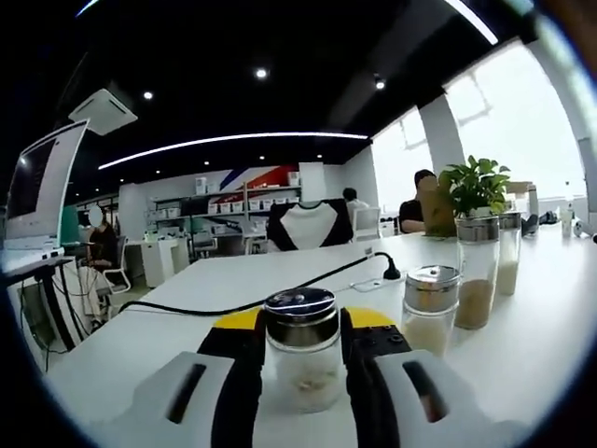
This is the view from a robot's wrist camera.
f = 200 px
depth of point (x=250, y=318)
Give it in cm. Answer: Roughly 9 cm from the viewpoint.
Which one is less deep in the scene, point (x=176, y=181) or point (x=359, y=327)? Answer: Point (x=359, y=327) is closer to the camera.
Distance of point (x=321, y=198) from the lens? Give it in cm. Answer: I'd estimate 508 cm.
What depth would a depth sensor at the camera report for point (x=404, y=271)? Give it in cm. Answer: 40 cm, roughly.
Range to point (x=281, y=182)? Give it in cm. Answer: It's roughly 501 cm from the lens.
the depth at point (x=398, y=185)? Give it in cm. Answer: Somewhere near 335 cm.
